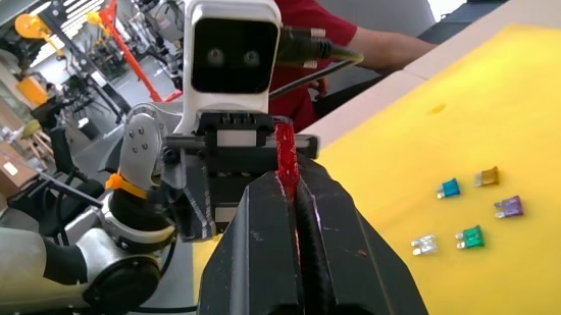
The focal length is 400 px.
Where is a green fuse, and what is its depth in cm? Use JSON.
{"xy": [470, 238], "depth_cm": 29.8}
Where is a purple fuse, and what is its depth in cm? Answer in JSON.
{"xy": [511, 207], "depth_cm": 29.7}
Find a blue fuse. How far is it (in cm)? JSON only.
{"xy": [450, 188], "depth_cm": 34.7}
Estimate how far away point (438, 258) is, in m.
0.304
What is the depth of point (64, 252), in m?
0.334
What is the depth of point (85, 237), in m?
0.360
